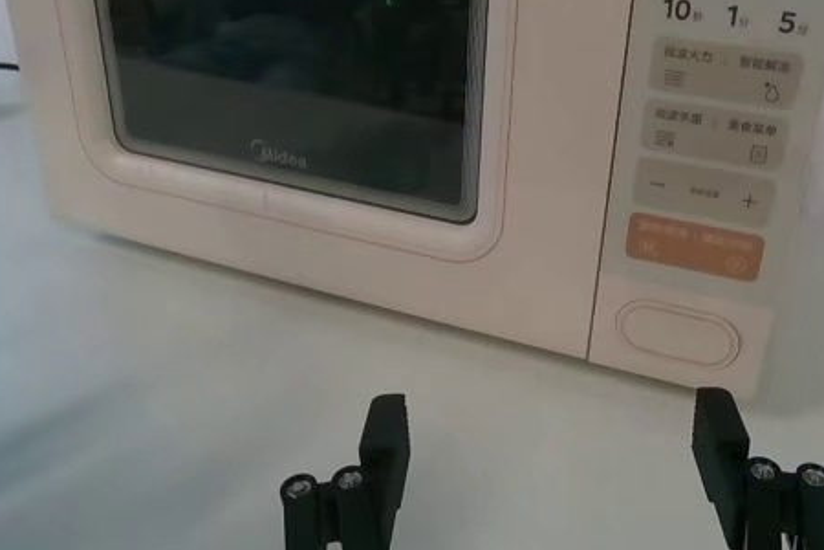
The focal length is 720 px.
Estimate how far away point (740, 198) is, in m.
0.305
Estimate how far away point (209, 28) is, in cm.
36.1
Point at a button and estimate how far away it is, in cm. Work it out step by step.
Pixel: (698, 338)
Opposite edges: (620, 322), (738, 346)
Size in the image = sqrt((738 - 620)**2 + (346 - 322)**2) = 120 px
True size ~ 5.5 cm
Depth = focal length * true size / size in the image = 720 * 5.5 / 120 = 33.0 cm
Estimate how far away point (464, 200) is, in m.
0.354
